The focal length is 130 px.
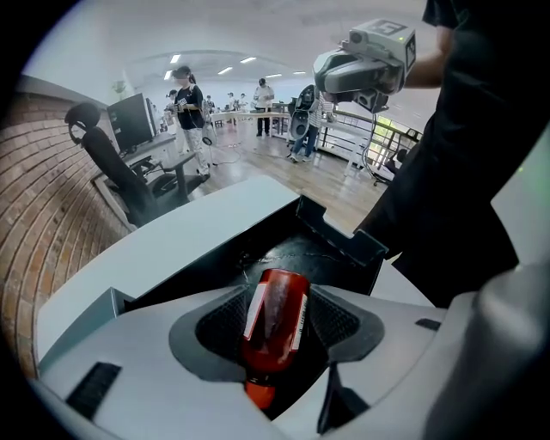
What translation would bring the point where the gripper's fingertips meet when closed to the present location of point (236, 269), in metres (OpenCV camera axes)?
(-0.058, 0.008, 0.044)

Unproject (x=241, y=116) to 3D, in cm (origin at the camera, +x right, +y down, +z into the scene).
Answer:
(-82.9, -245.0, 250.3)

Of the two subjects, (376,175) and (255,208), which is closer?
(255,208)

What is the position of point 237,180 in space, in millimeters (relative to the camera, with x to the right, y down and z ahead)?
(-548, -565, 1747)

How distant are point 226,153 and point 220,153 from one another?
14.0cm

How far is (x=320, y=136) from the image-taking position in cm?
264.0

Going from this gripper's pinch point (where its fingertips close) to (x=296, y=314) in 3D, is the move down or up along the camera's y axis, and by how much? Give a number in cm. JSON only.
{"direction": "down", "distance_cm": 3.0}

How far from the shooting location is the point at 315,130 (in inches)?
77.44

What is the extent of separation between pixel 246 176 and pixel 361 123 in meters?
2.684

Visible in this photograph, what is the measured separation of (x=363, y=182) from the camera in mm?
1949

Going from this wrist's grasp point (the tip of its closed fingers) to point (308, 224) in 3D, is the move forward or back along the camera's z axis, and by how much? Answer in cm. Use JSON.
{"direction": "forward", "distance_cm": 8.8}

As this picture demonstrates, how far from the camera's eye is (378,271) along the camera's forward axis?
110 mm

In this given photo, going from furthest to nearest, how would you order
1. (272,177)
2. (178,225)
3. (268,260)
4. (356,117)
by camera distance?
(356,117)
(272,177)
(178,225)
(268,260)

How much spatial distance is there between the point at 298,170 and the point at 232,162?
118.4 cm

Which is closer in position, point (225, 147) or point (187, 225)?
point (187, 225)

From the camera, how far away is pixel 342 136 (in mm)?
2385

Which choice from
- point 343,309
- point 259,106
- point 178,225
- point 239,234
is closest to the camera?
point 343,309

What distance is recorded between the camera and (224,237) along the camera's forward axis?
190mm

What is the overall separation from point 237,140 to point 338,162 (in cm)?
264.5

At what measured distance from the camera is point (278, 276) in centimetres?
10.3

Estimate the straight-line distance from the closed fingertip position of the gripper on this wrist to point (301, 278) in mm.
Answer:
16

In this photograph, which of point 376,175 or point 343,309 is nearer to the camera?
point 343,309

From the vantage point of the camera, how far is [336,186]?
5.822ft

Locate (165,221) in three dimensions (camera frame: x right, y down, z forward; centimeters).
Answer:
(-20.7, 0.1, 19.9)

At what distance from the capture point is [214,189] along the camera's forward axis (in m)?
1.599

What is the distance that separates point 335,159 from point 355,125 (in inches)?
36.61

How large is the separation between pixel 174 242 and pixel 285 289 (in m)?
0.186
